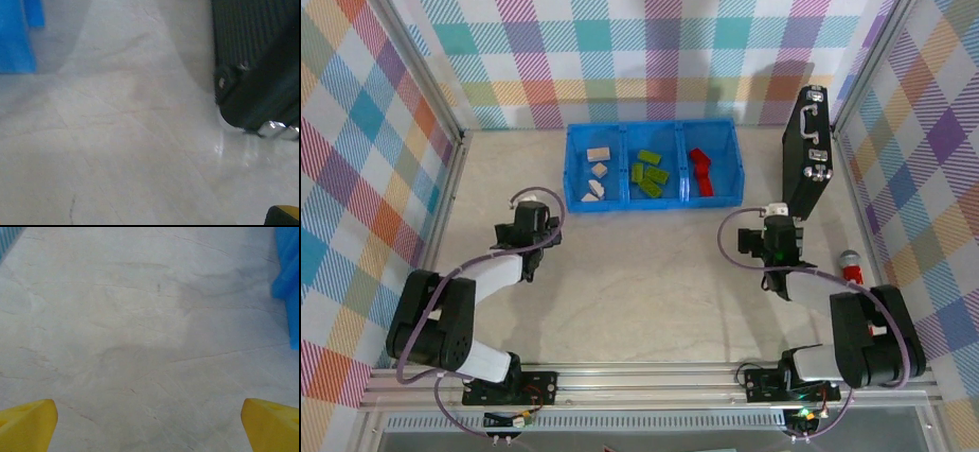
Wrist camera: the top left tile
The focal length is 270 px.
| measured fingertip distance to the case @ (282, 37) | 96mm |
